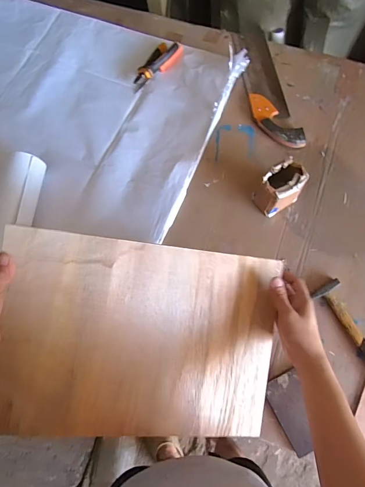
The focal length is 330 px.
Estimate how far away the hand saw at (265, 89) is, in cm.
80.5
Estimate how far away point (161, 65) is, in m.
0.802
